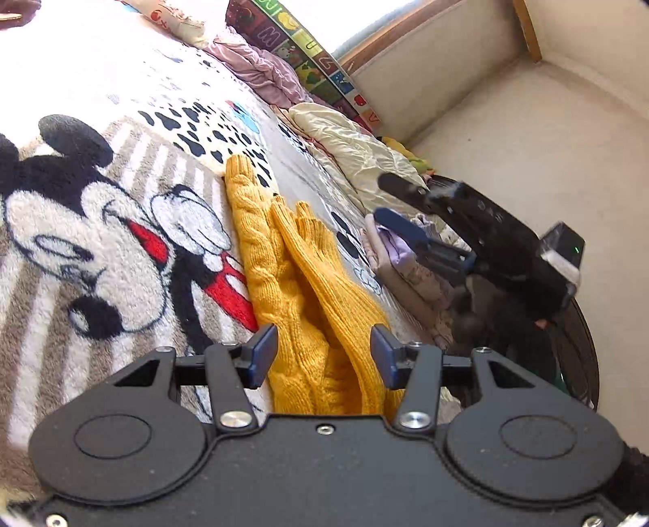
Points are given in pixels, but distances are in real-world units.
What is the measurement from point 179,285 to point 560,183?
5.684ft

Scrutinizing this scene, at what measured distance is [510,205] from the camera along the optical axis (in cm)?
136.6

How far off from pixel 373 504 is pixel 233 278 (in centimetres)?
20.3

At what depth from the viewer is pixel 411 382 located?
0.074 meters

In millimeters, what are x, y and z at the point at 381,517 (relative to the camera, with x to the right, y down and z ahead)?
(9, 41, 35)

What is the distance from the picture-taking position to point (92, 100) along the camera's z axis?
18.7 cm

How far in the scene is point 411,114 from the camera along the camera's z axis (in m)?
1.840

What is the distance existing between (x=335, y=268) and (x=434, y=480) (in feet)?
0.996

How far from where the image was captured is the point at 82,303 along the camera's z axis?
0.106 m

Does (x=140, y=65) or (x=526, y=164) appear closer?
(x=140, y=65)

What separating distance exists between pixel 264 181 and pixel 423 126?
1904 mm

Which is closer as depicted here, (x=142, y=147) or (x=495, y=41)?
(x=142, y=147)

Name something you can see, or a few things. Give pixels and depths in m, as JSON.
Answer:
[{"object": "mustard-yellow knit sweater", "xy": [300, 283], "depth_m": 0.249}, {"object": "cartoon-mouse blanket", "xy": [101, 243], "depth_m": 0.134}]

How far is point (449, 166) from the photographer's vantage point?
171.3 cm

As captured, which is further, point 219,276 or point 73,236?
point 219,276

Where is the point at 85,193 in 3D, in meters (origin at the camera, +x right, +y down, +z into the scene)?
(-0.148, -0.042, 0.139)

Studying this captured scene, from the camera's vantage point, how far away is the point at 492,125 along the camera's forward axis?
1611 mm

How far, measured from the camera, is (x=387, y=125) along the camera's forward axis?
6.076 ft
